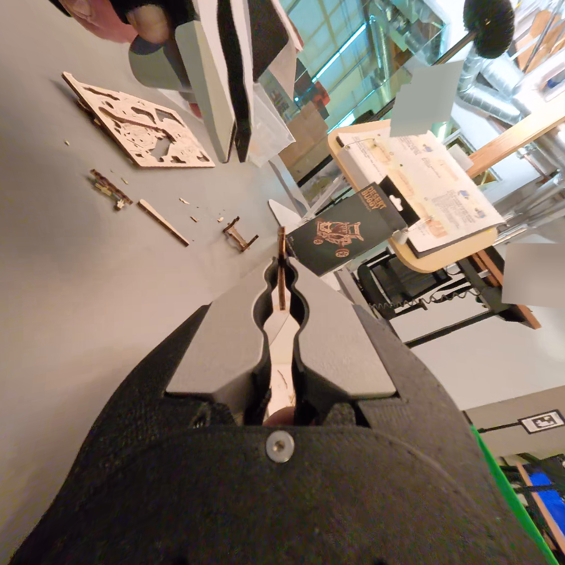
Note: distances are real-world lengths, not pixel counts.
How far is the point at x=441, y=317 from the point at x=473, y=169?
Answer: 2.329 meters
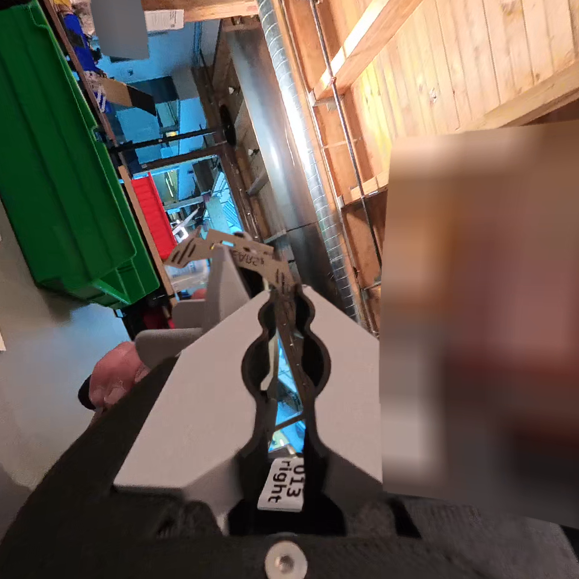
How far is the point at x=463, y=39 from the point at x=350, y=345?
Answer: 3.660 meters
